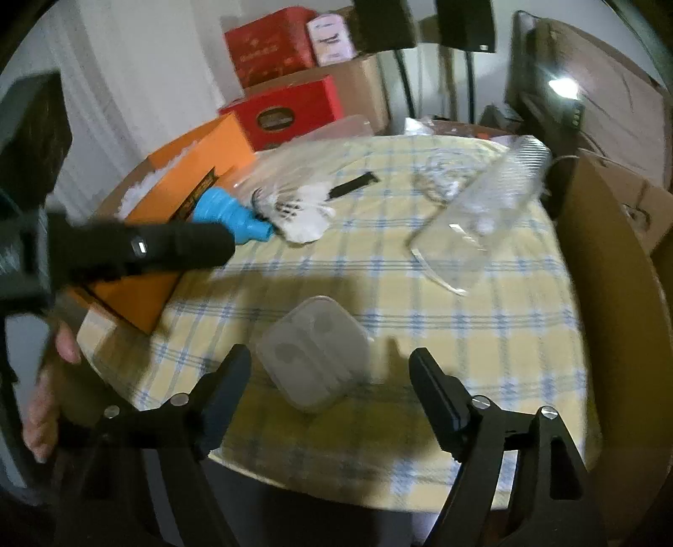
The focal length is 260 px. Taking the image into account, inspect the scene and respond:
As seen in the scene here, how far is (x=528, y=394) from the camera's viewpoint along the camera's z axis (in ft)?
0.35

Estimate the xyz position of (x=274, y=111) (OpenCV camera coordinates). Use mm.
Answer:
(-147, -441, 570)

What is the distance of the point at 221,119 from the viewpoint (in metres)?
0.30

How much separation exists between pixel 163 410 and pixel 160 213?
8.07 inches

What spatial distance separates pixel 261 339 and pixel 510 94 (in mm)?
1138

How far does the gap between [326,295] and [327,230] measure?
7.0 cm

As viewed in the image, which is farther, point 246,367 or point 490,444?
point 246,367

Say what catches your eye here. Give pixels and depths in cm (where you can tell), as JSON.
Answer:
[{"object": "orange box", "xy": [189, 168], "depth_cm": 22.7}, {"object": "blue funnel", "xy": [227, 215], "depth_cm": 22.4}, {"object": "shuttlecock", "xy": [295, 211], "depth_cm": 21.8}, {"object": "brown cardboard box", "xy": [610, 274]}, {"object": "clear plastic tube", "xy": [492, 211]}, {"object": "white rounded case", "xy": [313, 349], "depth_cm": 15.2}]

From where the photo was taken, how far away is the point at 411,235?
0.669ft

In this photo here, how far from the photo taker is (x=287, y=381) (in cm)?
14.5

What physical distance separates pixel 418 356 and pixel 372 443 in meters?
0.06

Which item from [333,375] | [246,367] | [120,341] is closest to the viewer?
[246,367]

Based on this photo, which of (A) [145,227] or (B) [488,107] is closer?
(A) [145,227]

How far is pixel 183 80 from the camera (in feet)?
1.29

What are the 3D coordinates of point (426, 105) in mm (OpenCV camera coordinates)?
(394, -706, 835)

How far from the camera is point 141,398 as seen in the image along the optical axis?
16.3 cm

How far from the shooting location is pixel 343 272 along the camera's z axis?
197 millimetres

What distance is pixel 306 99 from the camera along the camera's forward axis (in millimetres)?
532
